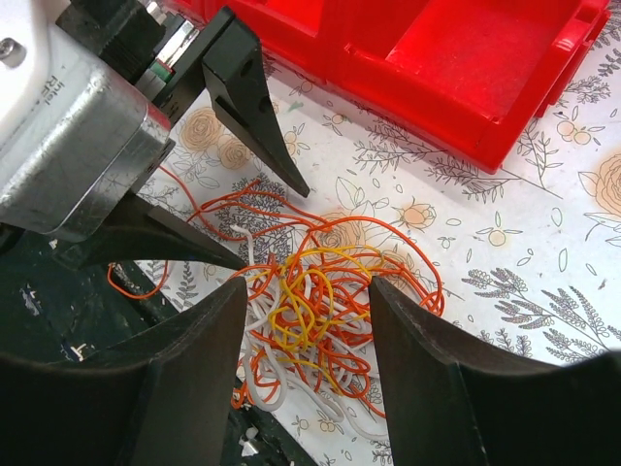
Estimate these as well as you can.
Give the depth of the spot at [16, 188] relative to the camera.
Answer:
10.8cm
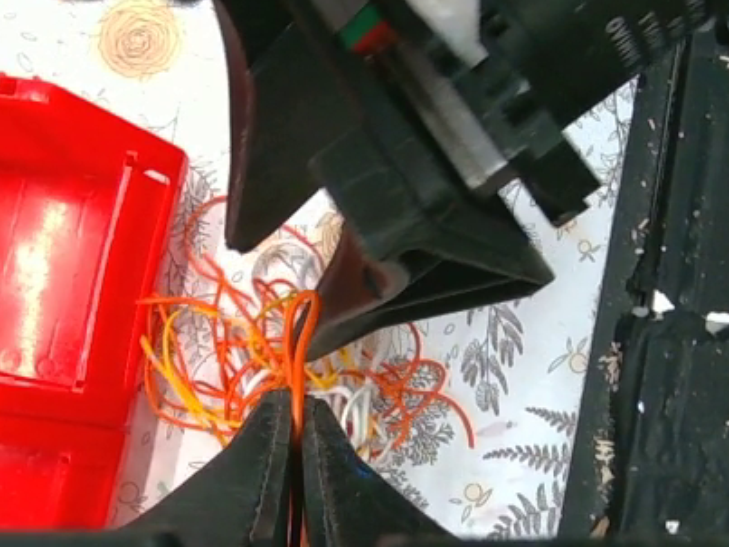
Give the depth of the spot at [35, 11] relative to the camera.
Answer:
34.4cm
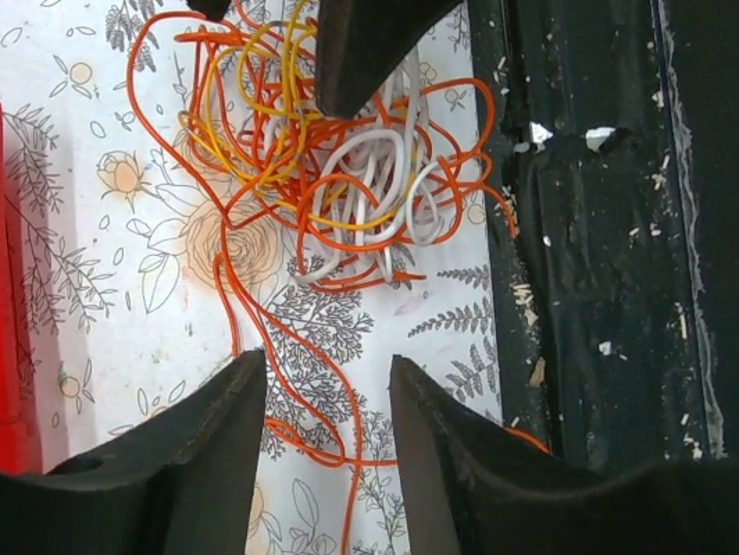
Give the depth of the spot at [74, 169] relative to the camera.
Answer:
22.2cm
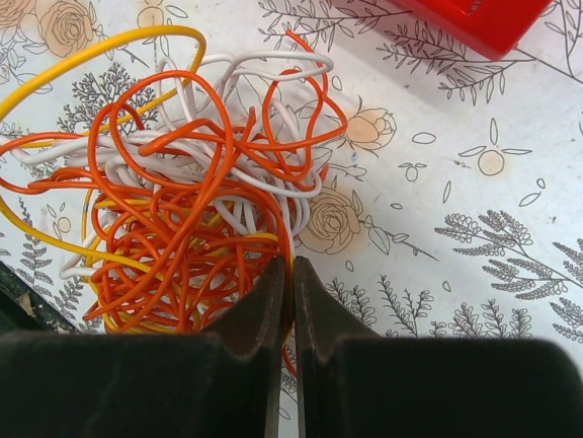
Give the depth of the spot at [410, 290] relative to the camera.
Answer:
15.4cm
